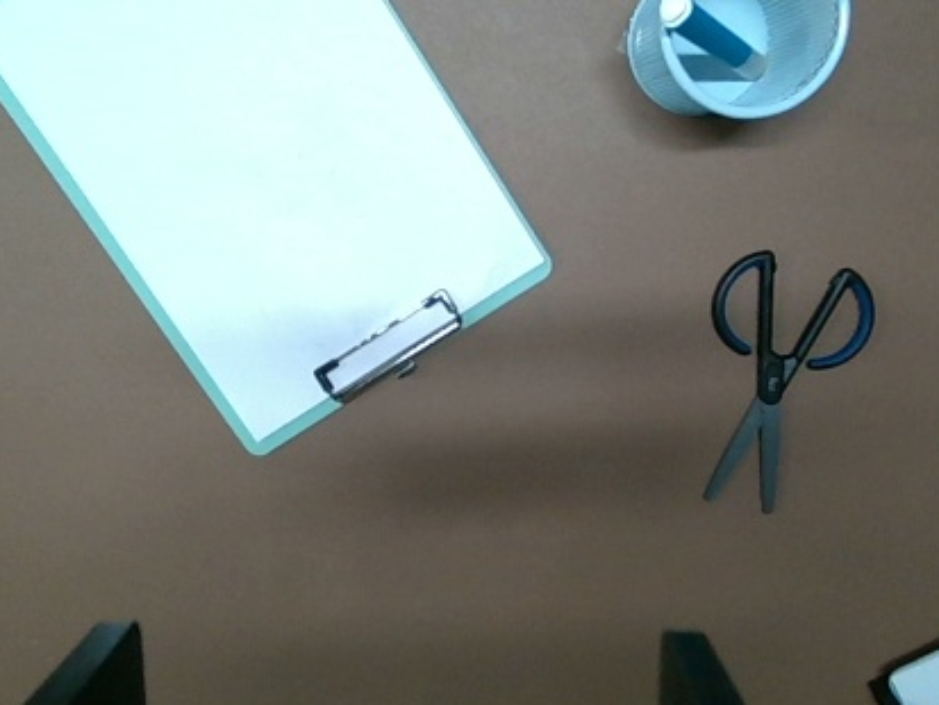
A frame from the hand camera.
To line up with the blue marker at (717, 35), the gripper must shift right.
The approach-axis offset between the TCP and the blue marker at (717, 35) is 29.9 cm.
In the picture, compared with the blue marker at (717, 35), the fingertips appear lower.
